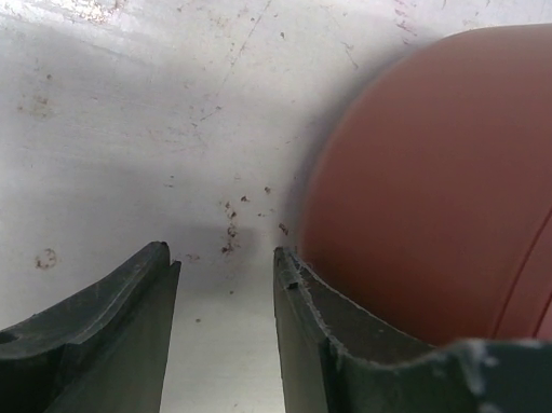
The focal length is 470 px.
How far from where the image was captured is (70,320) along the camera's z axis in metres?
0.081

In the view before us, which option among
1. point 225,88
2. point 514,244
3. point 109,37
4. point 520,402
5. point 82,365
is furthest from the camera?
point 225,88

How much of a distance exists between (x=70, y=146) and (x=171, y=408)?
0.105 m

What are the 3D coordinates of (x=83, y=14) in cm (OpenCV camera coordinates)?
(-5.4, -5.4, 12.5)

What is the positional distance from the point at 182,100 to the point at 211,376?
0.344ft

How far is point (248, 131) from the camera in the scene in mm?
159

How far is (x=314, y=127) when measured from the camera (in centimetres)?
17.1

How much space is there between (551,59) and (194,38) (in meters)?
0.095

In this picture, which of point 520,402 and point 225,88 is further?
point 225,88

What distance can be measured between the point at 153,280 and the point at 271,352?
91 millimetres

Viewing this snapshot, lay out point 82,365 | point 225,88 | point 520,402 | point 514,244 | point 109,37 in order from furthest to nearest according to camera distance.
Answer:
point 225,88 > point 109,37 > point 514,244 > point 82,365 > point 520,402

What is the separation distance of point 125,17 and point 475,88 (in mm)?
97

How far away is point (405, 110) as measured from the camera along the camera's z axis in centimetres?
13.5

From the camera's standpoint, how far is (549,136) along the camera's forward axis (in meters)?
0.097

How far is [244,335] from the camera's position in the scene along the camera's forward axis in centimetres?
18.1

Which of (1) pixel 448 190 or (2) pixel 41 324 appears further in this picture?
(1) pixel 448 190

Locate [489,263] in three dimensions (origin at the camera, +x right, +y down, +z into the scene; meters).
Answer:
(0.043, 0.012, 0.098)

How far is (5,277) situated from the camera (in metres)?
0.134

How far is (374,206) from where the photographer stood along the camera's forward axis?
0.129 m

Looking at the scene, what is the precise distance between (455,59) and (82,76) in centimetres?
10.7

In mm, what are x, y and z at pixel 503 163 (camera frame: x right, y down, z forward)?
(48, -9, 103)

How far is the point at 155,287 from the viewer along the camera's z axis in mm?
114

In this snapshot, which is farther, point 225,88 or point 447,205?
point 225,88
